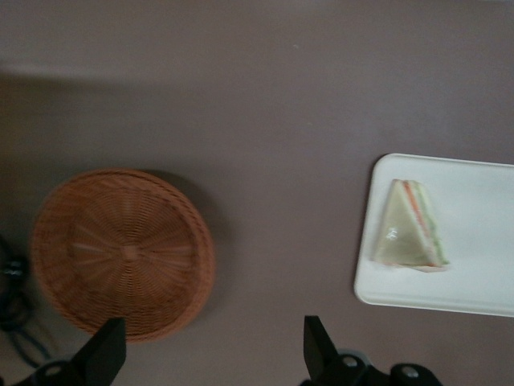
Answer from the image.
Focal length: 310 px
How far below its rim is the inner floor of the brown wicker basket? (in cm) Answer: 4.4
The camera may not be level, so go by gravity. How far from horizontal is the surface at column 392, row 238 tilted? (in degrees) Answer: 11
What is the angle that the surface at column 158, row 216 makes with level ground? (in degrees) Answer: 6
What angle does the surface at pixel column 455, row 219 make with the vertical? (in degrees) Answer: 89
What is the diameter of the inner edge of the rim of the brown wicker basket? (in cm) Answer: 26.5
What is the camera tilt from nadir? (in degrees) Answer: 8
